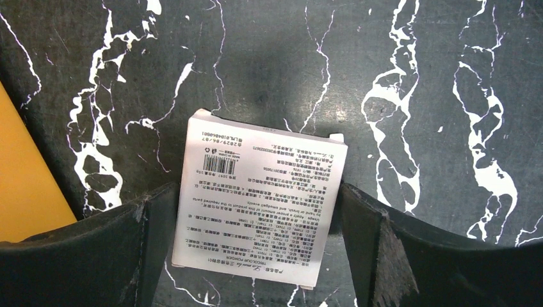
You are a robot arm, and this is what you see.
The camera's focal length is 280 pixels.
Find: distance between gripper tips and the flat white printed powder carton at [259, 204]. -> approximately 0.6 in
